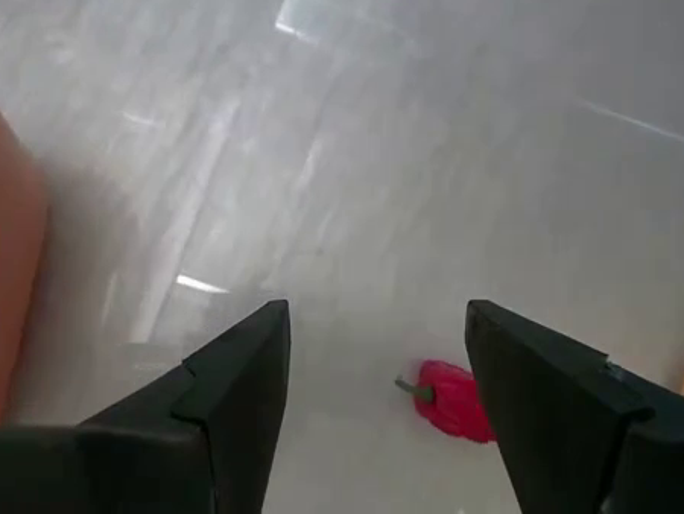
To line the gripper up with the small red pepper at [446, 390], it needs to move 3cm to the right.
In the wrist camera image, the vertical offset of the small red pepper at [446, 390] from the gripper's pointing line is 5cm down.
The remaining forward travel before the fingers are even with the small red pepper at [446, 390] is 4cm.
